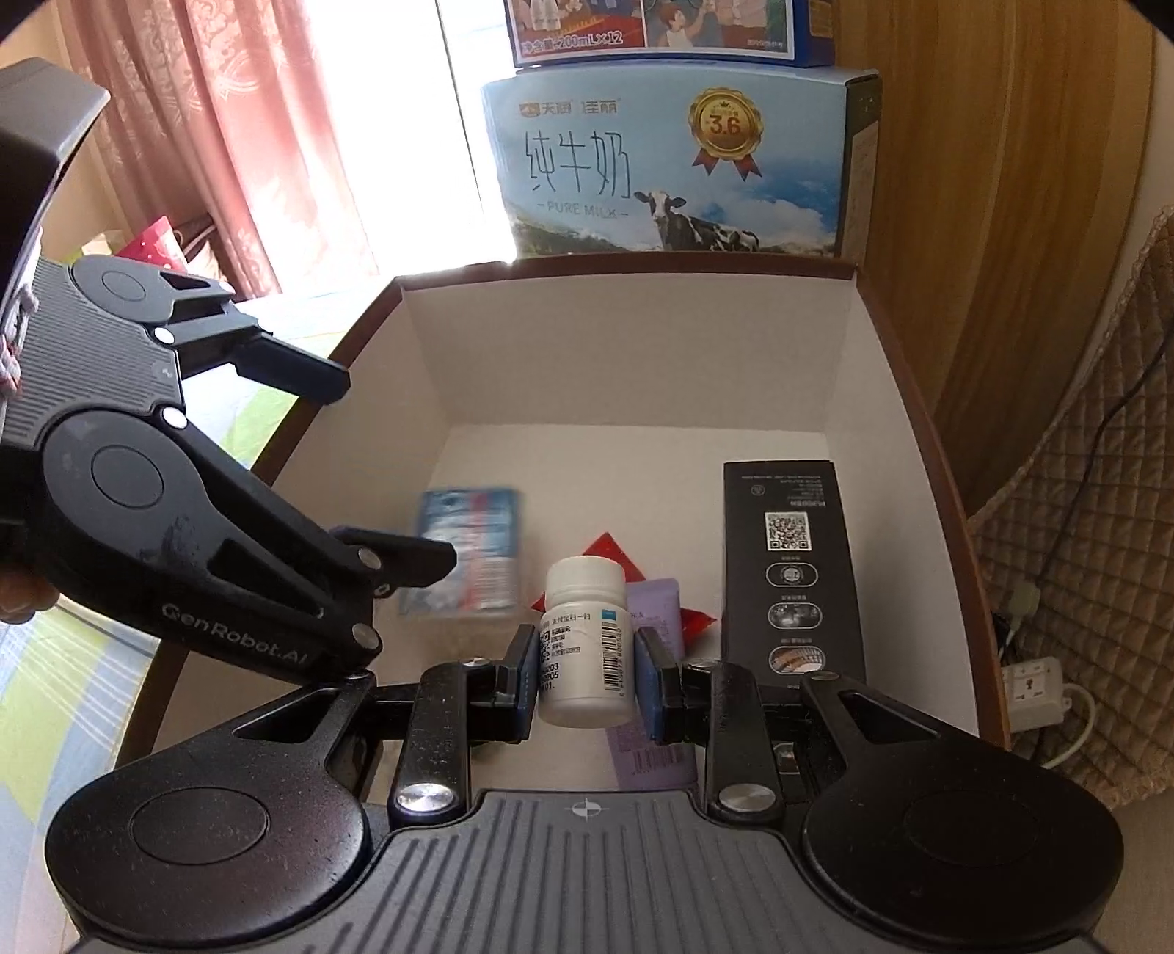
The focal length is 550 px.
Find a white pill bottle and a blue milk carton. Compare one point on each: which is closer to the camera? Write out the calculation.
White pill bottle: at (588, 639), depth ≈ 12.9 cm
Blue milk carton: at (676, 166), depth ≈ 29.3 cm
Comparison: 12.9 < 29.3
Closer to the camera: white pill bottle
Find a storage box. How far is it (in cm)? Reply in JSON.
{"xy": [947, 470], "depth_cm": 14.3}
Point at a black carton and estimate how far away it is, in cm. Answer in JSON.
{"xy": [793, 566], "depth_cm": 17.0}
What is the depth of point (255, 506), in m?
0.111
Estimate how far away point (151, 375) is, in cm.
10.9
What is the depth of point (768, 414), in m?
0.307
